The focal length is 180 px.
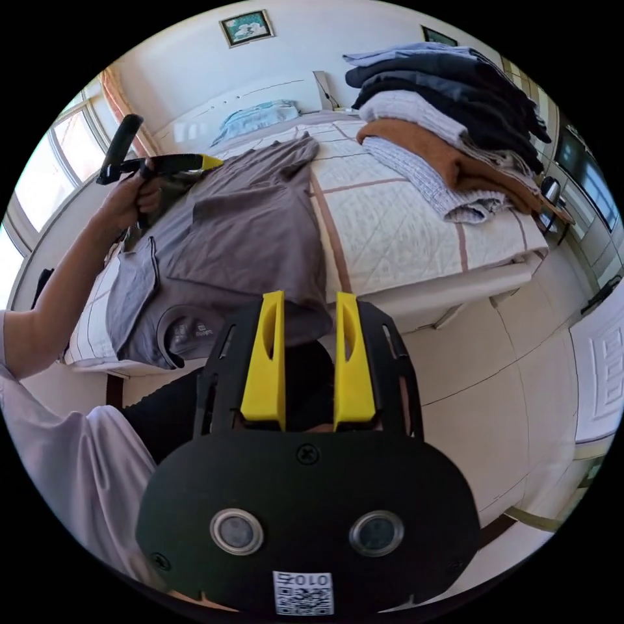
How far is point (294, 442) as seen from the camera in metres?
0.047

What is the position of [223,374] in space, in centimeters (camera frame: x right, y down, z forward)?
(-3.7, 2.4, 7.0)

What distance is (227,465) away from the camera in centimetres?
4.0

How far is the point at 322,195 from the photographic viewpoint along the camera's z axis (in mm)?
263

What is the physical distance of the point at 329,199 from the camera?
0.256 metres

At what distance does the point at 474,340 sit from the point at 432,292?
0.739 metres

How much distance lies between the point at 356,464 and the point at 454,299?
37.0cm

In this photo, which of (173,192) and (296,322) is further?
(173,192)

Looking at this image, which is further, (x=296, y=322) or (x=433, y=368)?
(x=433, y=368)

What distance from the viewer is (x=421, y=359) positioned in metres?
0.705

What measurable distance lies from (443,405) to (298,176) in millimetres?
933

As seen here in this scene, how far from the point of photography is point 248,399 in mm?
63

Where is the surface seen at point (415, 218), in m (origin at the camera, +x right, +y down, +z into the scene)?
(0.150, -0.143, 0.216)

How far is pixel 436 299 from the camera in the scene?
11.16 inches

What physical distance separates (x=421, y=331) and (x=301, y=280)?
0.753m

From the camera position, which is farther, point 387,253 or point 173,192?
point 173,192

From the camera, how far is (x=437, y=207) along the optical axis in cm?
20.2

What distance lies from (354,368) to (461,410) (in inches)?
35.17

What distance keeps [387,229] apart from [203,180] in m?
0.647

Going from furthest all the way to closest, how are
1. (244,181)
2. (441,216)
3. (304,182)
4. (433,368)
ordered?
(433,368)
(244,181)
(304,182)
(441,216)

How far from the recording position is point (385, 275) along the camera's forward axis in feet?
0.770

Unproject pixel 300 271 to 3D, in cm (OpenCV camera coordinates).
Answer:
(-1.3, -5.7, 22.3)

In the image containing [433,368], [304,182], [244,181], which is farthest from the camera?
[433,368]
